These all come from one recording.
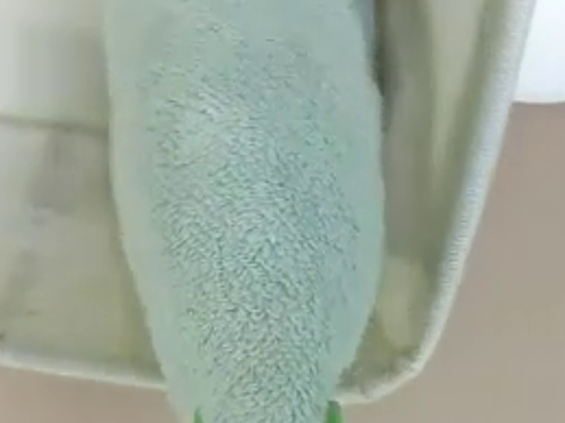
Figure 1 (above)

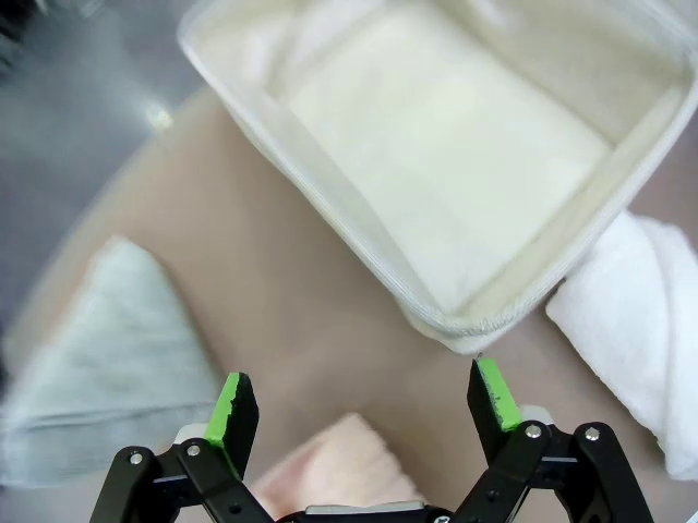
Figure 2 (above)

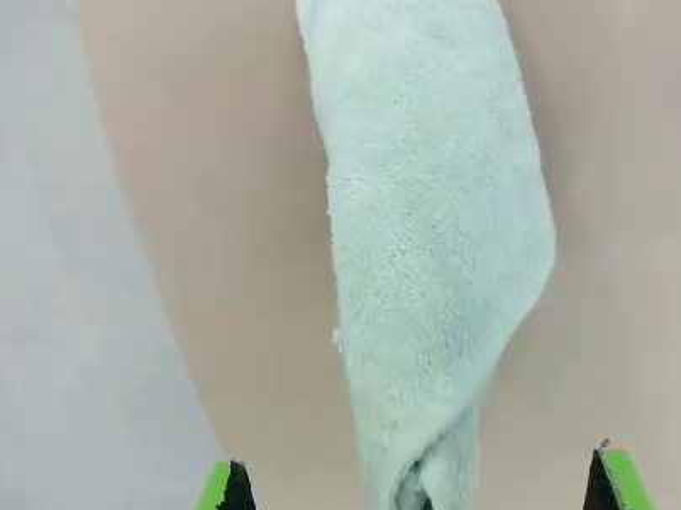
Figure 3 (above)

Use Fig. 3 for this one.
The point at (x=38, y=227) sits 148.3 centimeters from the camera.
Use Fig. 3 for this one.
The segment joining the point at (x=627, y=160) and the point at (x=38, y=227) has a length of 152.1 centimeters.
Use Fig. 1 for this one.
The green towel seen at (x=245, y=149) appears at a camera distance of 14.9 centimeters.
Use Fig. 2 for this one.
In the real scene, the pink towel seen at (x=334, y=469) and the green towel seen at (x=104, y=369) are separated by 18.9 centimeters, point to point.
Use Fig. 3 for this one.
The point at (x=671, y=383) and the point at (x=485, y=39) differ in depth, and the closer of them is the point at (x=485, y=39).
